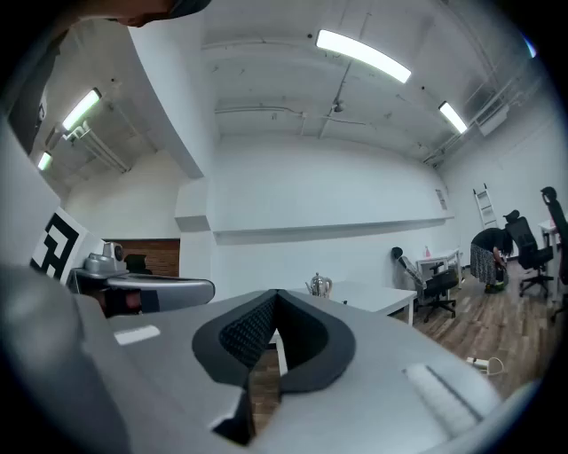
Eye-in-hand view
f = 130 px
Operator: Along the viewing direction, how far away is the spot at pixel 362,191 (meters)?
Robot: 1.8
Operator: How far into the scene is the kettle seen at 319,286, counting from the camera (meters)?
Robot: 1.0
Operator: Determine whether the spot at pixel 280,212 is located at a distance greater than 0.67 m from the camera. Write 1 for yes and 0 for no.
Robot: 1
Operator: I'd like the distance from the camera to the spot at pixel 287,164. Answer in meters.
Robot: 1.8
Operator: Please report the distance between the lens and the spot at pixel 312,184. Answer in meters.
Robot: 1.8
